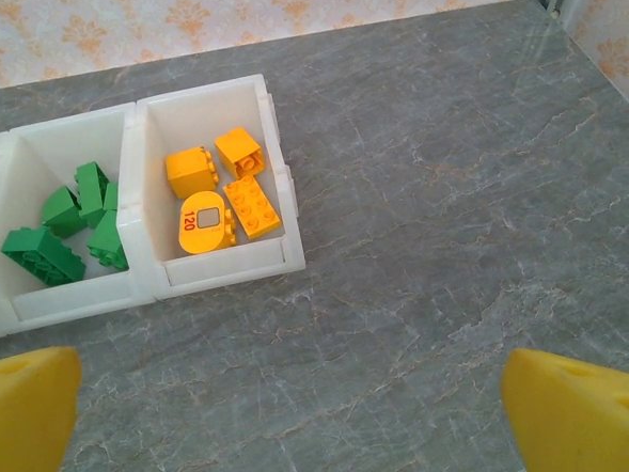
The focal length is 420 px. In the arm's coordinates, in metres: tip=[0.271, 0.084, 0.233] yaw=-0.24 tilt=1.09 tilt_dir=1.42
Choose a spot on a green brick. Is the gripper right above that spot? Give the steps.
Green brick: at (60, 209)
Where the gripper would land: (345, 463)
Offset right in the image ≈ -0.243 m
Offset up in the image ≈ 0.197 m
Image right, in the arm's axes = (cos(yaw), sin(yaw)) = (cos(-0.24), sin(-0.24)) = (0.971, -0.238)
Image up, in the arm's axes = (-sin(yaw), cos(yaw)) = (0.238, 0.971)
Move = offset right × image right + offset up × image up = -0.243 × (0.971, -0.238) + 0.197 × (0.238, 0.971) = (-0.189, 0.249) m
New position = tip + move = (0.271, 0.084) + (-0.189, 0.249) = (0.082, 0.333) m
Distance to move = √((-0.189)² + 0.249²) = 0.313 m
Lined up (within 0.02 m)? 0.313 ≥ 0.02, so no
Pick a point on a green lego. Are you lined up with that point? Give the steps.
Green lego: at (34, 248)
Where the gripper would land: (345, 463)
Offset right in the image ≈ -0.224 m
Offset up in the image ≈ 0.138 m
Image right, in the arm's axes = (cos(yaw), sin(yaw)) = (cos(-0.24), sin(-0.24)) = (0.971, -0.238)
Image up, in the arm's axes = (-sin(yaw), cos(yaw)) = (0.238, 0.971)
Move = offset right × image right + offset up × image up = -0.224 × (0.971, -0.238) + 0.138 × (0.238, 0.971) = (-0.185, 0.187) m
New position = tip + move = (0.271, 0.084) + (-0.185, 0.187) = (0.086, 0.271) m
Distance to move = √((-0.185)² + 0.187²) = 0.263 m
Lined up (within 0.02 m)? 0.263 ≥ 0.02, so no
